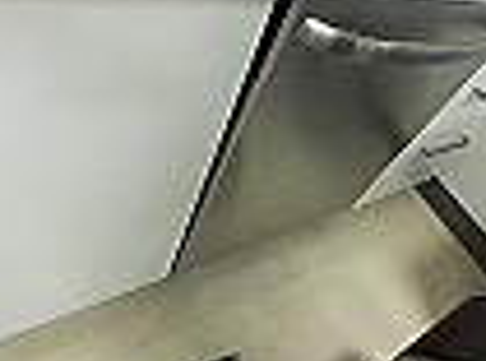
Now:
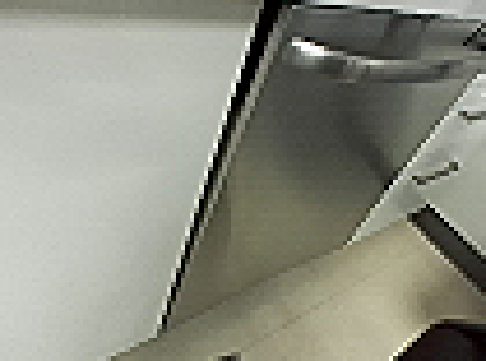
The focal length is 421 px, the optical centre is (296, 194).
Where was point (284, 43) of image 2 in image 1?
[298, 24]
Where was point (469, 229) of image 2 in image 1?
[471, 202]
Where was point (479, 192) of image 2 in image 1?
[485, 167]
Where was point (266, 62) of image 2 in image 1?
[284, 32]
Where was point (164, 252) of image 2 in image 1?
[179, 203]
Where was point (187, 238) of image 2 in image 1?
[201, 188]
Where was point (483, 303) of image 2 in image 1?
[478, 275]
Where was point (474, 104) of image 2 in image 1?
out of view
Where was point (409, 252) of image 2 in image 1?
[411, 220]
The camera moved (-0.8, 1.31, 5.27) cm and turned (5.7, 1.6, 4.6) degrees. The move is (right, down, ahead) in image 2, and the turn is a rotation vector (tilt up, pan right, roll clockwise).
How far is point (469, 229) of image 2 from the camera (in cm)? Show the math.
Match in image 1: (471, 202)
Lens distortion: small
Without the rotation = (471, 202) rotated by (-5.7, -1.6, -4.6) degrees = (460, 230)
Shift in x = 460 - 469 = -9 px, too small to triangulate
Estimated depth ≈ 150.0 cm
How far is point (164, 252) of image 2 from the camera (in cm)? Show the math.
Match in image 1: (179, 203)
Lens distortion: small
Without the rotation = (179, 203) rotated by (-5.7, -1.6, -4.6) degrees = (168, 255)
Shift in x = 168 - 164 = 4 px, too small to triangulate
Estimated depth ≈ 69.9 cm
